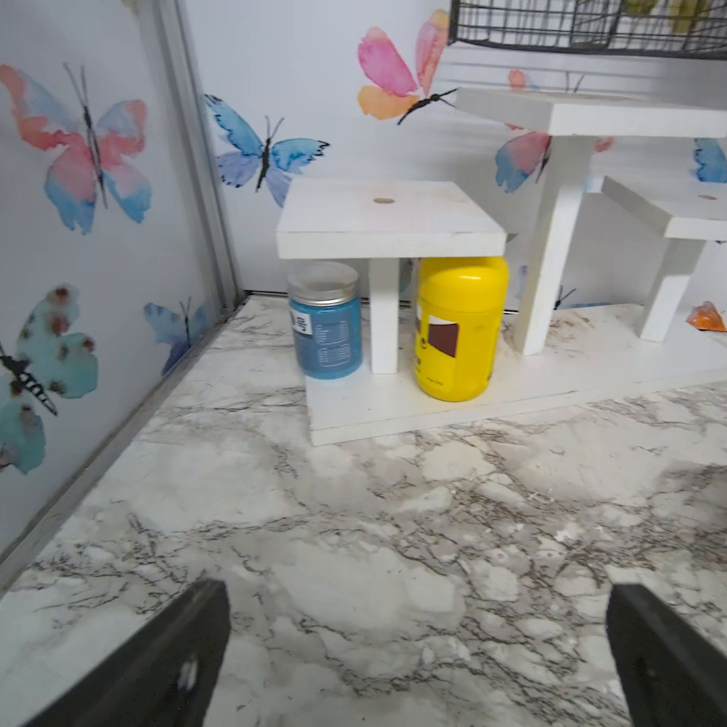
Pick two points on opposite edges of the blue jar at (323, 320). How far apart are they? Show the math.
Actual span ≈ 5.8 cm
Edge pixels: (292, 323), (360, 317)
Span in pixels = √((360 − 292)² + (323 − 317)²) = 68 px
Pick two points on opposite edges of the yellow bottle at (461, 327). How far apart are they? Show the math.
Actual span ≈ 6.7 cm
Edge pixels: (415, 322), (499, 332)
Span in pixels = √((499 − 415)² + (332 − 322)²) = 85 px
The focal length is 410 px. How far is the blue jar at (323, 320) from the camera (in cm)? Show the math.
Depth = focal length × actual span / span in pixels = 410 × 5.8 / 68 = 35.0 cm
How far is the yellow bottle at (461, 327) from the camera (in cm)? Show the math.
Depth = focal length × actual span / span in pixels = 410 × 6.7 / 85 = 32.3 cm
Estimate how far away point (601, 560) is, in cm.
27.1
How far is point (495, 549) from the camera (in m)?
0.273
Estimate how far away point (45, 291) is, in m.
0.322
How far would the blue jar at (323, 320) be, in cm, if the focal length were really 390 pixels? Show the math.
Depth = focal length × actual span / span in pixels = 390 × 5.8 / 68 = 33.3 cm
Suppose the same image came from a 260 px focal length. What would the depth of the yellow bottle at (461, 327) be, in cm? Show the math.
Depth = focal length × actual span / span in pixels = 260 × 6.7 / 85 = 20.5 cm
